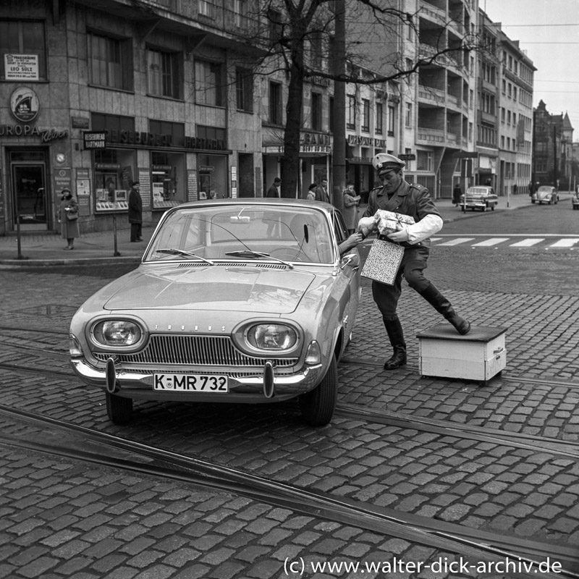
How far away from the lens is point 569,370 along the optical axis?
7.00 meters

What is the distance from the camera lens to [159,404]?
5961 mm

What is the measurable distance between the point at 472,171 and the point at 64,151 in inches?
2154

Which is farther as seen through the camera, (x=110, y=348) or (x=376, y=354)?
(x=376, y=354)

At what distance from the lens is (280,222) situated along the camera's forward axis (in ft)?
21.0

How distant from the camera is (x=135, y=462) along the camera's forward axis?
15.1 feet

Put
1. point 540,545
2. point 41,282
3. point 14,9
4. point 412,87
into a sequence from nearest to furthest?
point 540,545 < point 41,282 < point 14,9 < point 412,87

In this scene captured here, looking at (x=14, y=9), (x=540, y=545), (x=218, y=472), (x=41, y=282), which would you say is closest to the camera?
(x=540, y=545)

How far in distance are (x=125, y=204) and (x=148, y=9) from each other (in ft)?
22.2

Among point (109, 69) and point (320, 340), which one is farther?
point (109, 69)

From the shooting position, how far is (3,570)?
10.8 ft

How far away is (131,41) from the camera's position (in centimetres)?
2738

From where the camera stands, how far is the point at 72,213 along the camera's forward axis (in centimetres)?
2117

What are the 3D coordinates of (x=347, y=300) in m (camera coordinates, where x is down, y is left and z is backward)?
(0.09, -0.48, -6.29)

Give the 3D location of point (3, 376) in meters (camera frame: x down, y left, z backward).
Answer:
(0.79, 2.57, -6.91)

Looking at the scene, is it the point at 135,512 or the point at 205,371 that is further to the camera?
the point at 205,371

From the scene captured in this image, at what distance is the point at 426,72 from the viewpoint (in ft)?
205

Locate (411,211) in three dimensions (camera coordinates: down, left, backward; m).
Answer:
(-0.69, -1.08, -6.76)

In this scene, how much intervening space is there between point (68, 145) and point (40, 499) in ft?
73.0

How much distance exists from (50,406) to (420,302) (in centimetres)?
656

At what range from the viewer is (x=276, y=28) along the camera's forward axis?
22266 millimetres

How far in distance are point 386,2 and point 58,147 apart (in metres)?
34.3

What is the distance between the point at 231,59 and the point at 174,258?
27.9m
